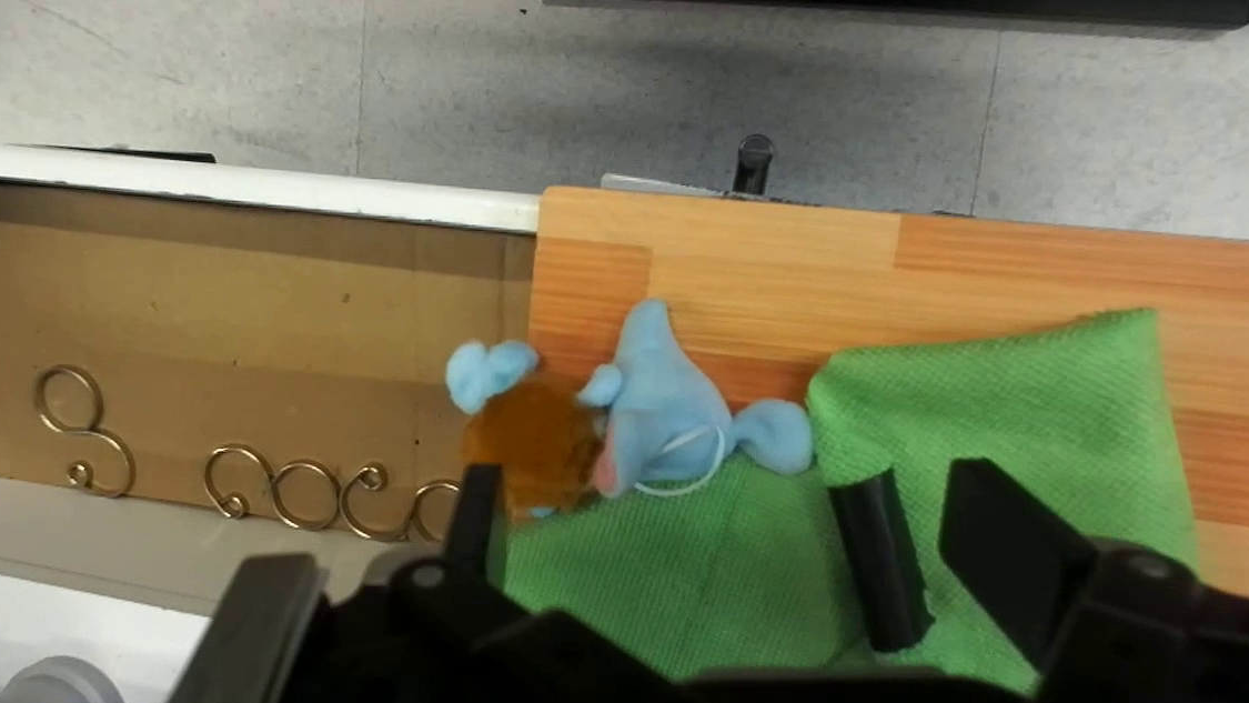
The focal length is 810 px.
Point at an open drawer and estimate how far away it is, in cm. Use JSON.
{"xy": [252, 300], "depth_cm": 39.2}
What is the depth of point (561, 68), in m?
0.86
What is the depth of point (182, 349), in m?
0.40
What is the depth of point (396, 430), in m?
0.39
